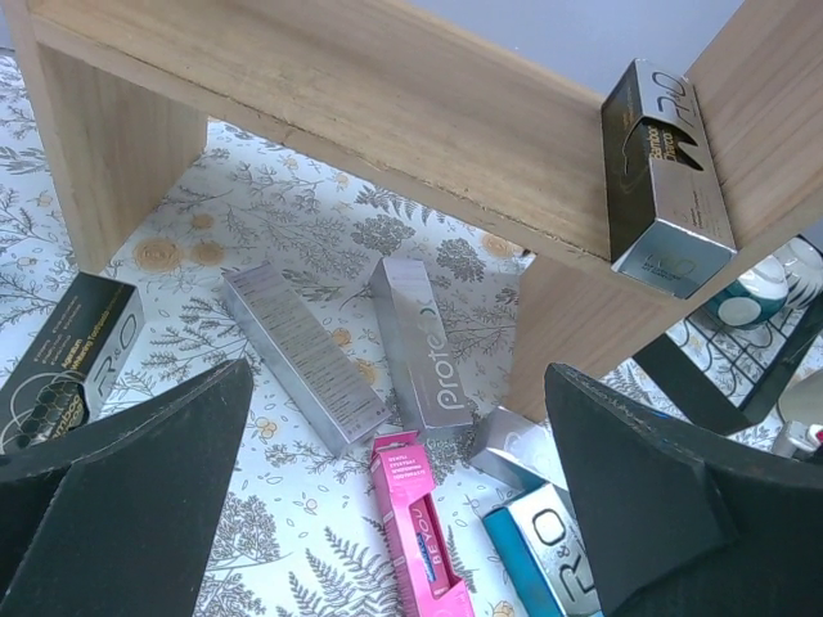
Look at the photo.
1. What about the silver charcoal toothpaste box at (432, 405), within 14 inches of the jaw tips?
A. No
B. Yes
B
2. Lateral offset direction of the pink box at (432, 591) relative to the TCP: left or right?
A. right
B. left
A
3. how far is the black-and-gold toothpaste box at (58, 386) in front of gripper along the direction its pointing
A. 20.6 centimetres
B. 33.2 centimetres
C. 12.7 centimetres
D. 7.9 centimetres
D
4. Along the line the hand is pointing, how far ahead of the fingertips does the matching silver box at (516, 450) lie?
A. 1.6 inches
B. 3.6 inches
B
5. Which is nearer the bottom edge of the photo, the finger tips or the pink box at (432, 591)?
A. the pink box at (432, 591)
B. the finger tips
A
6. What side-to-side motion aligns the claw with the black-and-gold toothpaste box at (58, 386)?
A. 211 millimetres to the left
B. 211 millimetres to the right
A
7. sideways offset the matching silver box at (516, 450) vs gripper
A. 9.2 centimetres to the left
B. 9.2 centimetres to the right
B
